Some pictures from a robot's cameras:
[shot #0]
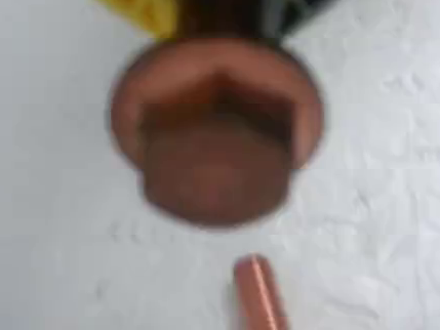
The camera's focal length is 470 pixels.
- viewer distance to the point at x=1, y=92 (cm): 22.2
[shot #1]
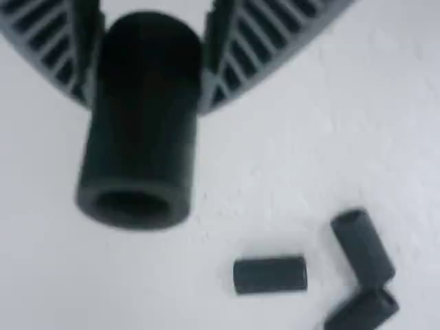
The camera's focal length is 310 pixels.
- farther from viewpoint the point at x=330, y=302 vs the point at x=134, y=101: point at x=330, y=302
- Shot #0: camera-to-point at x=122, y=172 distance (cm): 24.0
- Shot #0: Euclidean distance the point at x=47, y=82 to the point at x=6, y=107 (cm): 2.5
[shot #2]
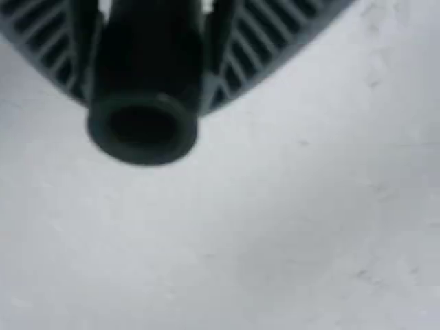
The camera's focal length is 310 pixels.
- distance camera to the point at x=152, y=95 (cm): 7.3
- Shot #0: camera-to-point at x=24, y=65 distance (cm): 21.6
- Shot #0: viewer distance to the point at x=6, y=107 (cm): 22.5
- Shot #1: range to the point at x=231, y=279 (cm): 26.2
